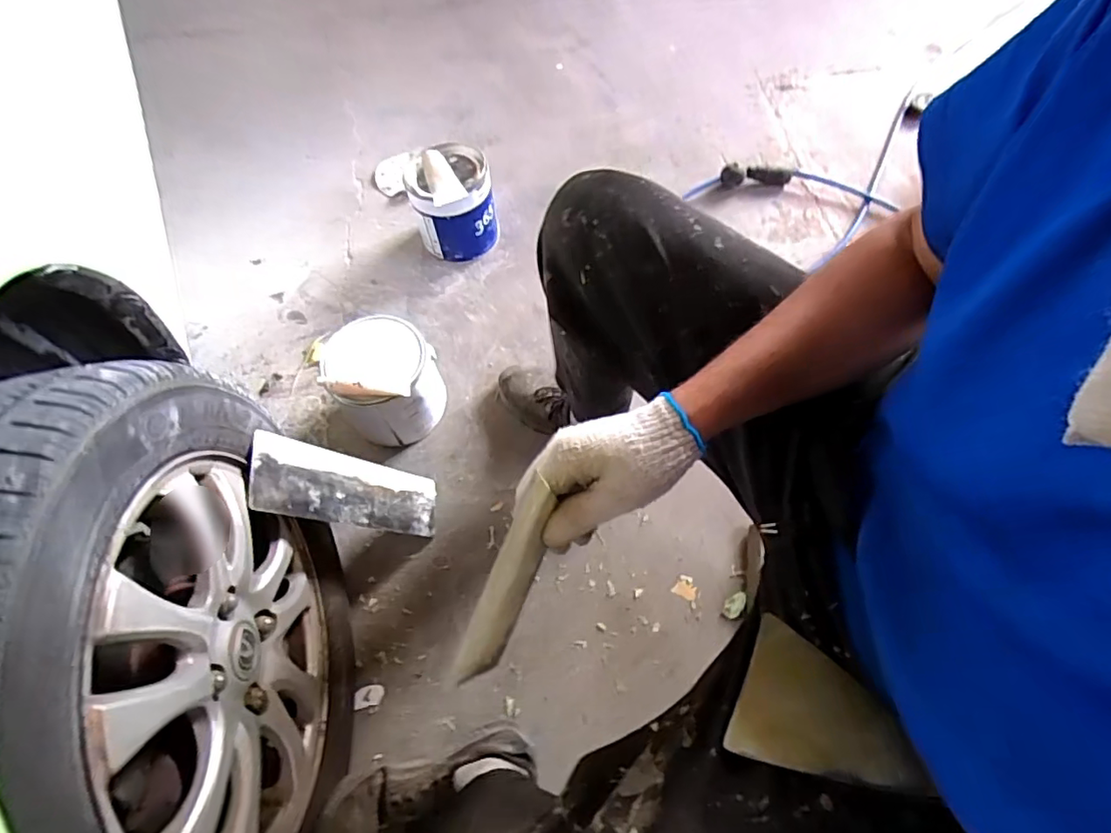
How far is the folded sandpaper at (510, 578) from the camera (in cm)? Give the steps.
Endpoints: (541, 475), (461, 684)
True span ≈ 14.7 cm
Apparent span = √((541 - 461)² + (684 - 475)²) = 224 px
Focal length ≈ 570 px
Depth = focal length · true span / apparent span = 570 · 14.7 / 224 = 37.4 cm
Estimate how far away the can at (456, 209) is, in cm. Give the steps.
Endpoints: (451, 143), (451, 262)
True span ≈ 21.9 cm
Apparent span = 262 - 143 = 119 px
Depth = focal length · true span / apparent span = 570 · 21.9 / 119 = 104.9 cm
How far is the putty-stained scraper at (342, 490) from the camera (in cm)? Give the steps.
Endpoints: (249, 467), (436, 498)
True span ≈ 24.4 cm
Apparent span = √((436 - 249)² + (498 - 467)²) = 190 px
Depth = focal length · true span / apparent span = 570 · 24.4 / 190 = 73.2 cm
